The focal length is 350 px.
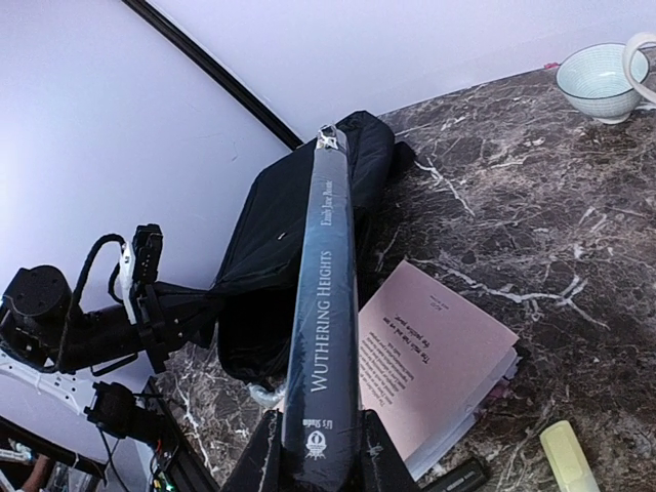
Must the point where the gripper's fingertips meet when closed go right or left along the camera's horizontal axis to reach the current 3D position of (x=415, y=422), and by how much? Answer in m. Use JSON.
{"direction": "right", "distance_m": 0.065}

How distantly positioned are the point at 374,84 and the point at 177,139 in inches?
18.85

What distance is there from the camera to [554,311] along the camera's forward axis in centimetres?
24.1

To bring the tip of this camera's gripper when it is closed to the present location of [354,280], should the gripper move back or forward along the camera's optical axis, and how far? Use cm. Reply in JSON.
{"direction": "forward", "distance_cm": 2.9}

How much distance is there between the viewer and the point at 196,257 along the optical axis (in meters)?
0.817

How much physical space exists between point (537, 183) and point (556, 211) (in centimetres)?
4.7

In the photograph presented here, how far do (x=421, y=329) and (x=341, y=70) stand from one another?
596mm

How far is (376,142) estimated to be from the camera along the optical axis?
47.7cm

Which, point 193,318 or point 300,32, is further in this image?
point 300,32

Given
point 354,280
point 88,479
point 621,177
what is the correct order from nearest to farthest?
1. point 354,280
2. point 621,177
3. point 88,479

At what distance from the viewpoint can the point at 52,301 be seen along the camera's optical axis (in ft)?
0.795

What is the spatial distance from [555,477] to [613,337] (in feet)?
0.359

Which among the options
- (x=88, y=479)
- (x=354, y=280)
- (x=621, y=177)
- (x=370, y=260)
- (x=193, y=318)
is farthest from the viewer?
(x=88, y=479)

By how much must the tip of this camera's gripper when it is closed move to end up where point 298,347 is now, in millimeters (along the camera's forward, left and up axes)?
(4, 6, 23)

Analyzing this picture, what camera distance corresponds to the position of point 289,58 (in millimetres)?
700

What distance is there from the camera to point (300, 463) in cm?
7.2

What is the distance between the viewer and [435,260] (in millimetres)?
370

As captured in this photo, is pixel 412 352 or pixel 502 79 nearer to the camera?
pixel 412 352

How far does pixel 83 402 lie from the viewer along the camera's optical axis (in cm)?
44.4

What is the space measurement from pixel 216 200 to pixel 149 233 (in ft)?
1.865

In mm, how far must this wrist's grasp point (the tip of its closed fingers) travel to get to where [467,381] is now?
149

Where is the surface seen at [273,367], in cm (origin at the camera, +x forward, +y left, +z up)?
(39.2, 5.3, -14.1)

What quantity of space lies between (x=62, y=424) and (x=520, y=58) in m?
1.172

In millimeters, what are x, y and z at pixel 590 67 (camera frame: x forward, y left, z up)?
(283, -314, 207)

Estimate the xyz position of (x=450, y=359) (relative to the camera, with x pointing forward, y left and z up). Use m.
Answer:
(0.221, -0.090, -0.077)

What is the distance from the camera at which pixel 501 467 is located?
19.9 cm

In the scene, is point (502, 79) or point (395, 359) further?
point (502, 79)
